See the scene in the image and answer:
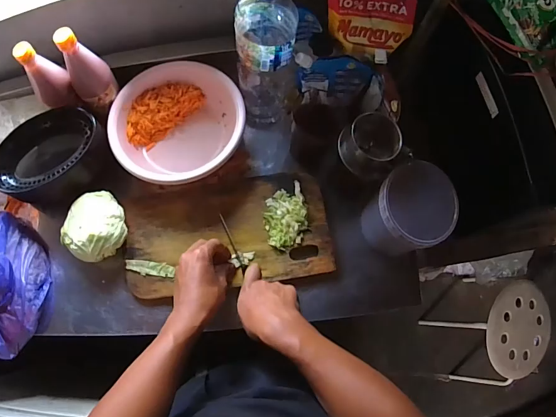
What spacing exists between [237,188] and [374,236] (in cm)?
24.8

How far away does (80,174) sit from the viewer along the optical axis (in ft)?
1.998

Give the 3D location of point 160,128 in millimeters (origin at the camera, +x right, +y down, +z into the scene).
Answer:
(-208, -147, 666)

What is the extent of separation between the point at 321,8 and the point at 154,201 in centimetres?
46.2

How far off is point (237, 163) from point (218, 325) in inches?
12.17

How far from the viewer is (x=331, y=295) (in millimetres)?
640

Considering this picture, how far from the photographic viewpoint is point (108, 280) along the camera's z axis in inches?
23.95

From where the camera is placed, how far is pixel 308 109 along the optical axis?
24.02 inches

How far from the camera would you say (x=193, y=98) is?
0.672 meters

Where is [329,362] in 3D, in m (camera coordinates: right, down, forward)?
(0.068, 0.181, 0.436)

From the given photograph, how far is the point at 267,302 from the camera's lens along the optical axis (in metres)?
0.516

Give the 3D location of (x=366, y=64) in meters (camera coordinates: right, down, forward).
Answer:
(0.157, -0.238, 0.608)

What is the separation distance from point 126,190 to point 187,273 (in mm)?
240

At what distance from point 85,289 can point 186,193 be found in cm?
24.8

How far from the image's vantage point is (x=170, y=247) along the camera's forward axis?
2.014 ft

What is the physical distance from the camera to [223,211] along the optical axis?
64.0cm

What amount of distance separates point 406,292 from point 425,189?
0.213 meters

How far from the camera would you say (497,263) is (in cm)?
102.7
